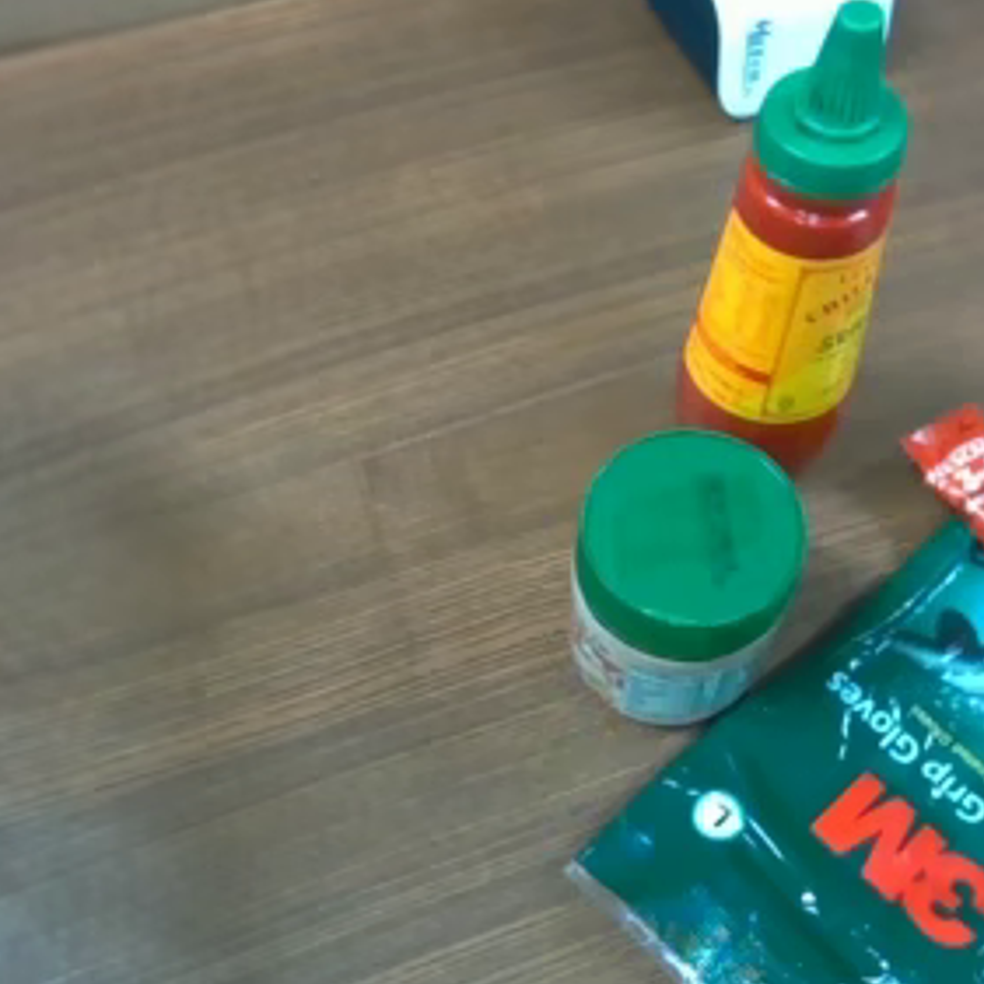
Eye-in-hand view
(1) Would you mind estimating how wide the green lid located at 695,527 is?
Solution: 6.4 centimetres.
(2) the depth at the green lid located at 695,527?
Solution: 32.6 centimetres.
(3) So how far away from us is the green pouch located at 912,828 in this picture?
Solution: 35.5 centimetres.
